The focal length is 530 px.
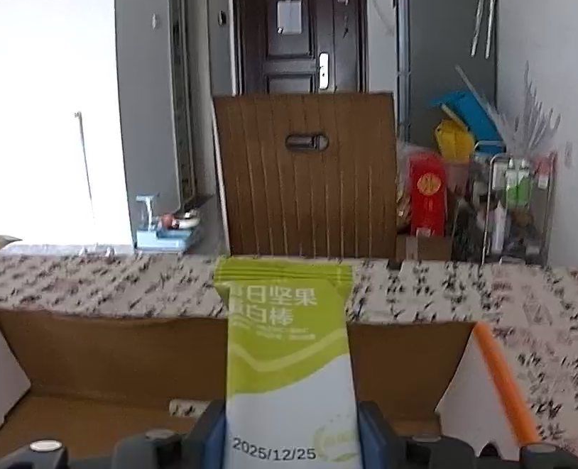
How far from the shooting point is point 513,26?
230.1 centimetres

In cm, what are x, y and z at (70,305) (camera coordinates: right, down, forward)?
(-21.9, 6.8, 49.6)

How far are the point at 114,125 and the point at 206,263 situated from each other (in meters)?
2.286

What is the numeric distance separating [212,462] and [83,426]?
249 millimetres

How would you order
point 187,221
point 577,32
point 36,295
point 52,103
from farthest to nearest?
1. point 187,221
2. point 52,103
3. point 577,32
4. point 36,295

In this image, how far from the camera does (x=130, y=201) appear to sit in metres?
2.805

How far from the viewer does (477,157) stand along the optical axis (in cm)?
208.9

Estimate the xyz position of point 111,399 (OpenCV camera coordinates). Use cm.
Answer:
(-12.1, 10.9, 33.1)

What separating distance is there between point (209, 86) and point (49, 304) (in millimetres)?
3740

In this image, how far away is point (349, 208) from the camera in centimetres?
112.9

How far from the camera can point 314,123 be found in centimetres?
111.7

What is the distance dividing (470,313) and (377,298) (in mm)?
89

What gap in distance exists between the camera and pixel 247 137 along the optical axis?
1093mm

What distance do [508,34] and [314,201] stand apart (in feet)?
6.250

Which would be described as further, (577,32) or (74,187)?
(74,187)

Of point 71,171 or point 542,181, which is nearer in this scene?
point 542,181

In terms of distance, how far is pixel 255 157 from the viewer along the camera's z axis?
3.596 ft

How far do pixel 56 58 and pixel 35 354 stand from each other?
2.697 meters

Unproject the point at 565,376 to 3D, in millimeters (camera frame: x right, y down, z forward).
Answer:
(205, 101, 342)

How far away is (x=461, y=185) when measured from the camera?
218.9 cm

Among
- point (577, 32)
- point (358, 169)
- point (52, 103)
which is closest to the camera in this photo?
point (358, 169)

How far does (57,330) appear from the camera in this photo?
12.68 inches

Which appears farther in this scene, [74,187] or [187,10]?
[187,10]
